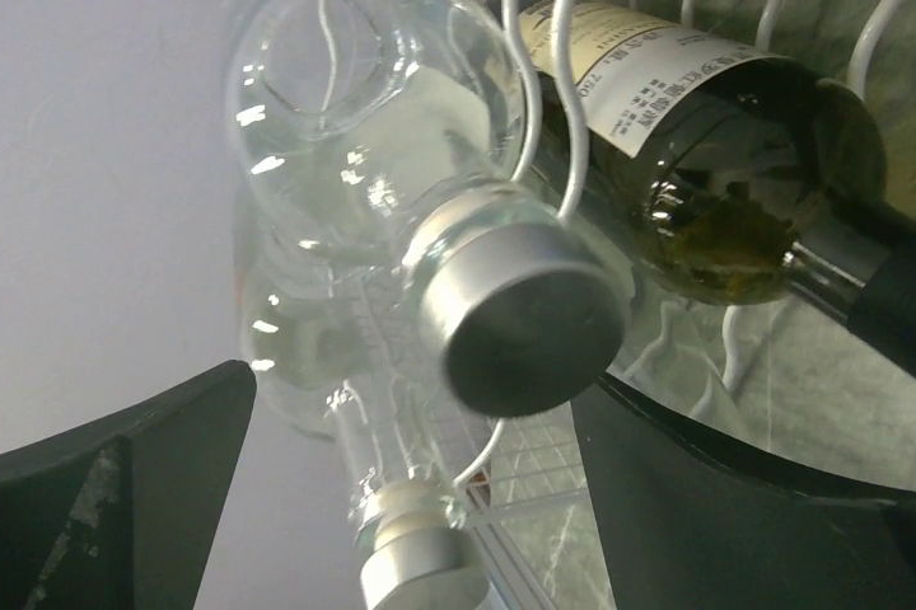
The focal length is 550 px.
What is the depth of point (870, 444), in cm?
18.1
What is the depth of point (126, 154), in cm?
42.4
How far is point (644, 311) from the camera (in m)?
0.262
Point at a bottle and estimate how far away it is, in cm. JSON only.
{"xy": [739, 168], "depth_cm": 14.8}
